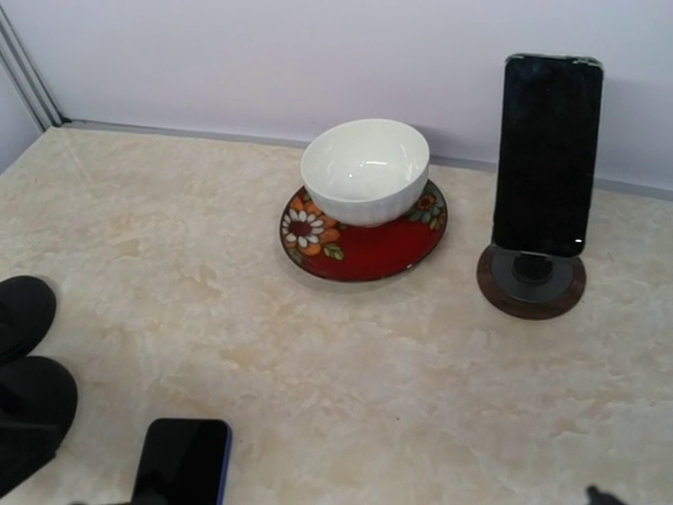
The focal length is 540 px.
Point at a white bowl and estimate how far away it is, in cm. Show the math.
Location: (365, 167)
Edge pixels: (301, 172), (427, 172)
Size in pixels = 427 - 301 = 126 px
Real size: about 11.3 cm
Depth = focal length * real size / size in pixels = 540 * 11.3 / 126 = 48.4 cm
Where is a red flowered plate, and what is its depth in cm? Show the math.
Location: (334, 251)
Edge pixels: (281, 237), (444, 228)
Size in pixels = sqrt((444 - 281)^2 + (237 - 228)^2) = 163 px
Real size: about 15.2 cm
Depth = focal length * real size / size in pixels = 540 * 15.2 / 163 = 50.4 cm
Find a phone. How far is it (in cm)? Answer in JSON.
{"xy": [552, 94], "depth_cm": 34.4}
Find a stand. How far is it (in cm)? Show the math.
Location: (531, 286)
Edge pixels: (478, 278), (583, 293)
Size in pixels = sqrt((583 - 478)^2 + (293 - 278)^2) = 106 px
Real size: about 9.0 cm
Depth = focal length * real size / size in pixels = 540 * 9.0 / 106 = 45.8 cm
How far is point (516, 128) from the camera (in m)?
0.363
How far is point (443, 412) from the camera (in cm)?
38.2
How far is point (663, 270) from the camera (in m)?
0.428
